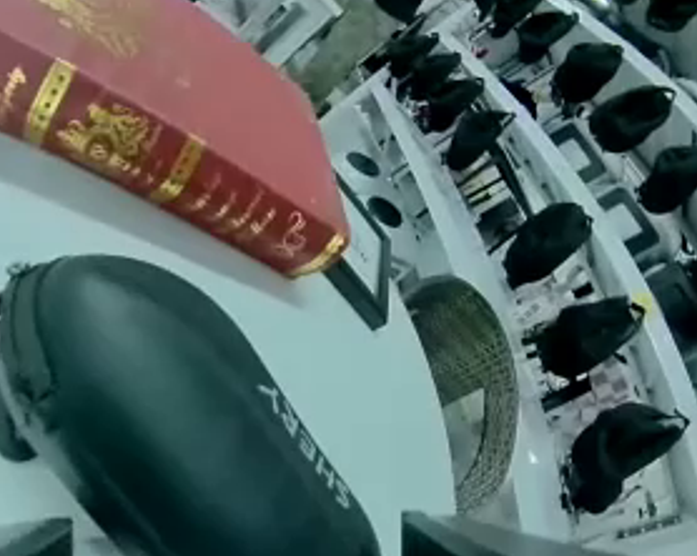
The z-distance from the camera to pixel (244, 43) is 10.3 in.
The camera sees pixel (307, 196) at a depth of 8.1 in.
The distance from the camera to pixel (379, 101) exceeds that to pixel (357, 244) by 51.6 in.
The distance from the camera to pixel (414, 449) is 11.2 in.
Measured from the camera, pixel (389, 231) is 65.6 in away.
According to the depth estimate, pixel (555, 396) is 84.9 in from the camera.
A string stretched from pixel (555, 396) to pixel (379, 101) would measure 73.4 in.
